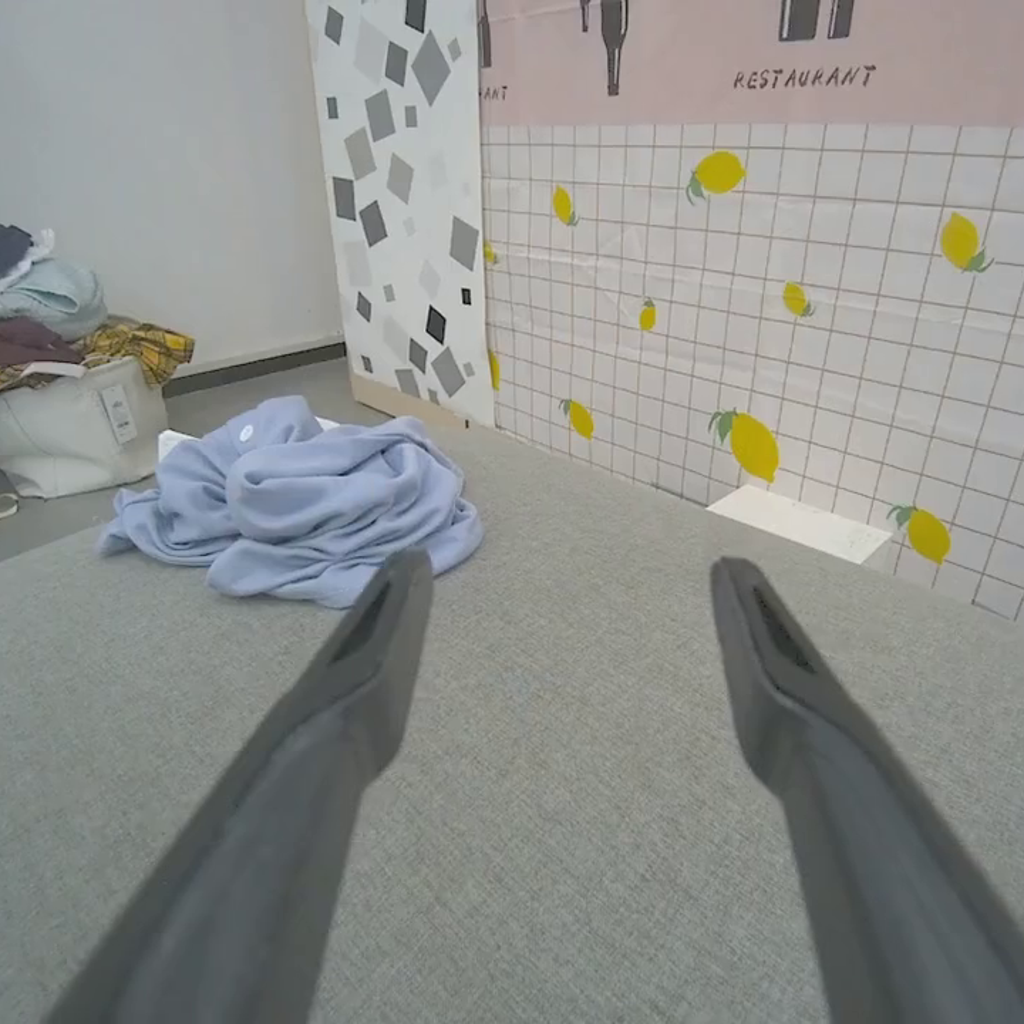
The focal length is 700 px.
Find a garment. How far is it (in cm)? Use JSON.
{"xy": [289, 499], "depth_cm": 38.2}
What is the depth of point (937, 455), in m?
0.838
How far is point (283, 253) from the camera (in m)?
1.928
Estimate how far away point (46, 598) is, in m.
0.429
